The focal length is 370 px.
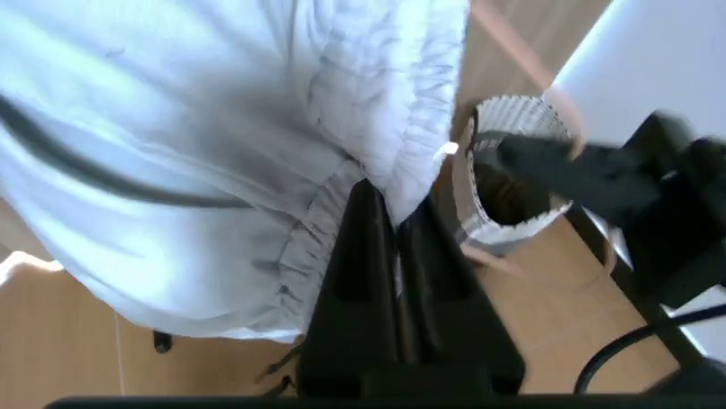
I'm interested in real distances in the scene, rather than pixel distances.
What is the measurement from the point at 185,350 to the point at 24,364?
0.420m

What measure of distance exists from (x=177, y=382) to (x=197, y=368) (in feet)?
0.197

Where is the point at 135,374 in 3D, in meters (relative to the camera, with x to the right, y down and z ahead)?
(-0.624, 0.475, 1.019)

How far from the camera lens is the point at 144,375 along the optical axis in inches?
40.16

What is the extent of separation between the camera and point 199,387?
1.011m

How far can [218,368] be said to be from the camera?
105.8cm

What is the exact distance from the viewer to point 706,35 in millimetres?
991

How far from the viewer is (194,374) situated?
1.042m

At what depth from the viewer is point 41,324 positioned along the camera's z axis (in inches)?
41.68

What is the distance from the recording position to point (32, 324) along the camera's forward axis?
3.461ft

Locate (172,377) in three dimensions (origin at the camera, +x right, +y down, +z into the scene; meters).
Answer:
(-0.524, 0.488, 1.028)

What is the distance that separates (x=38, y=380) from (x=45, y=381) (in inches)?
0.80

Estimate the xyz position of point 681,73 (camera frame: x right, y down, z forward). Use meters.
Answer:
(0.932, -0.378, 1.062)

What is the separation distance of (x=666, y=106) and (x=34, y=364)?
1.985 m

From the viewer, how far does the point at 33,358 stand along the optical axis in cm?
101.8

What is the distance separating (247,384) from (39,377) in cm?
55.7

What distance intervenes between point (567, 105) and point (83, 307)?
1713 mm

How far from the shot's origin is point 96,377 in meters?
1.017
